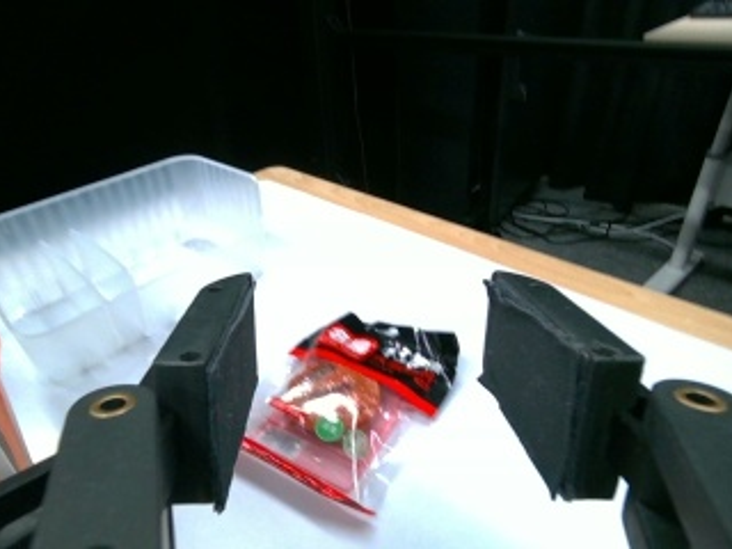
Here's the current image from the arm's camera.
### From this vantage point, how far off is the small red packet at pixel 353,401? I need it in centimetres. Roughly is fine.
31 cm

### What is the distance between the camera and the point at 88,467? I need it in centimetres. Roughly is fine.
5 cm

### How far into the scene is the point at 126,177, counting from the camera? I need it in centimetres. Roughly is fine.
47 cm

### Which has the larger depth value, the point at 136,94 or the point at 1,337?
the point at 136,94

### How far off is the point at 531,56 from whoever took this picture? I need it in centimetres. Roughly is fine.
111 cm

